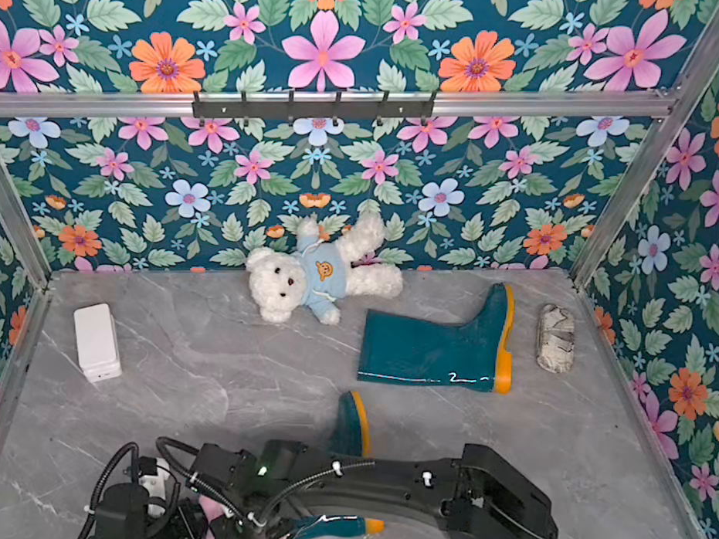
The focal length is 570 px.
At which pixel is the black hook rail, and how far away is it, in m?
(371, 105), 0.943 m
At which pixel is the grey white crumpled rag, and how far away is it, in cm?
(555, 346), 106.5 cm
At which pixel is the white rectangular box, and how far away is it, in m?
(95, 344), 1.054 m
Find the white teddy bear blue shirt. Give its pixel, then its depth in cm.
(321, 270), 111.5 cm
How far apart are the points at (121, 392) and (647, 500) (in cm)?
91.1
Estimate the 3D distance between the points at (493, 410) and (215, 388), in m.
0.506
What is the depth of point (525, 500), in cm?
52.9
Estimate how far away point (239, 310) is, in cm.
117.0
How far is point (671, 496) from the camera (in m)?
0.968
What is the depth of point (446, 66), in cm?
91.5
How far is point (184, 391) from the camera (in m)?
1.050
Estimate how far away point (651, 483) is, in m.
0.929
